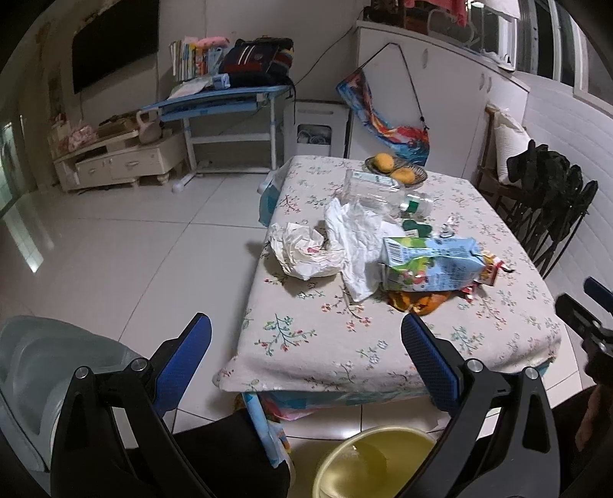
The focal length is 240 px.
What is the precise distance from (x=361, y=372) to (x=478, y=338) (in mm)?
150

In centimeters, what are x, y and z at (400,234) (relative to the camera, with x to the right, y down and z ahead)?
(12.2, -1.8, 28.3)

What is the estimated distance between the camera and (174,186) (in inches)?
50.59

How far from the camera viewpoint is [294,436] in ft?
1.451

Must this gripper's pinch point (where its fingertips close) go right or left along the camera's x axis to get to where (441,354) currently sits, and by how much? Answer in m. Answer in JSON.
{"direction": "right", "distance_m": 0.053}

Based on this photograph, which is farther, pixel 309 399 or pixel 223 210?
pixel 223 210

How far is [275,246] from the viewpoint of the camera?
260 mm

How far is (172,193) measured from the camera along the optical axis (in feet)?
4.207

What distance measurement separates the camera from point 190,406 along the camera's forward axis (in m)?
0.474

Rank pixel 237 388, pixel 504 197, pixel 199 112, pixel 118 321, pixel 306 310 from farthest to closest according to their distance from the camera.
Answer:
pixel 504 197, pixel 199 112, pixel 118 321, pixel 306 310, pixel 237 388

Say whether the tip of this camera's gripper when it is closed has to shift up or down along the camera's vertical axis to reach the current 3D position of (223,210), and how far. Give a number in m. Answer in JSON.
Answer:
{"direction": "up", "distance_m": 0.232}

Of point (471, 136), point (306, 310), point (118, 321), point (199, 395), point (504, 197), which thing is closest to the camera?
point (306, 310)

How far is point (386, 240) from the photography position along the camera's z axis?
24.2 centimetres

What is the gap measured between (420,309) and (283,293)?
15.2 cm

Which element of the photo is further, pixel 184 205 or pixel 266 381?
pixel 184 205

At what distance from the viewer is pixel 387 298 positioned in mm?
254

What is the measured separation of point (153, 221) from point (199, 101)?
675 mm

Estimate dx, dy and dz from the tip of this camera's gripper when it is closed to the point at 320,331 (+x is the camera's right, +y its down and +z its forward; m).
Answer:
(0.016, 0.046, 0.090)

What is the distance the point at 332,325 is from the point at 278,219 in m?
0.190

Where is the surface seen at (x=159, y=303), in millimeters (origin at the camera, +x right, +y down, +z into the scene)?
(-512, 196, 708)

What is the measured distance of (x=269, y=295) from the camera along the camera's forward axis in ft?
0.820

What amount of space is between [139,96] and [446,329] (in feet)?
7.176

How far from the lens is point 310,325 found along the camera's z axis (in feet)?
0.737

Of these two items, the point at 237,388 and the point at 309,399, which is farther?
the point at 309,399

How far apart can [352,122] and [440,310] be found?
3.954 ft

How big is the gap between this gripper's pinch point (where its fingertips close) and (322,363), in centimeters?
9.7

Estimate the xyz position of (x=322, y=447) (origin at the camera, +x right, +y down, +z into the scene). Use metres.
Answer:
(0.042, 0.482, 0.419)
